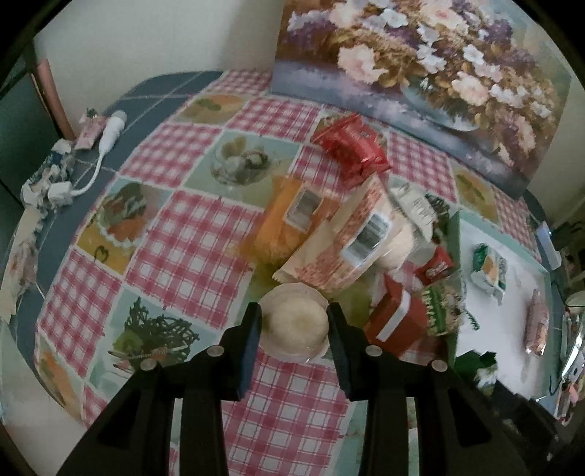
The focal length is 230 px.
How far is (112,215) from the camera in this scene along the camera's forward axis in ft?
0.707

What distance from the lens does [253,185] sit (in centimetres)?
24.6

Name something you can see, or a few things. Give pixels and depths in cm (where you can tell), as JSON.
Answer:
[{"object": "red box", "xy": [397, 322], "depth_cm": 14.9}, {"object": "flower painting", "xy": [421, 73]}]

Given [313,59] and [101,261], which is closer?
[101,261]

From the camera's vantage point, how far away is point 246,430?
0.139 m

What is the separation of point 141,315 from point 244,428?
139mm

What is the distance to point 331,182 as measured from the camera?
256mm

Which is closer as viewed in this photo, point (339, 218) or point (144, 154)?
point (339, 218)

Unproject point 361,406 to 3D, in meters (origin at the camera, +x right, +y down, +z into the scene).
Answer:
(0.061, 0.136, 0.155)

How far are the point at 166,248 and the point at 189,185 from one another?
0.274 feet

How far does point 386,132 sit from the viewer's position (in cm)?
31.9

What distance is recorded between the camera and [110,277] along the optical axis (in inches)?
7.23

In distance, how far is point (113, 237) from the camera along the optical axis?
0.669 feet

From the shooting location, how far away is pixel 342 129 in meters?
0.234

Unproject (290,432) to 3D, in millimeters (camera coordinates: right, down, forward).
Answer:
(-1, 150, 142)

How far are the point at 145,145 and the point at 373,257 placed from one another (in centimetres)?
35.7

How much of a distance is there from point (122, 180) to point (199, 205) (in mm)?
147

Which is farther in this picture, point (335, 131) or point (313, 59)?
point (313, 59)
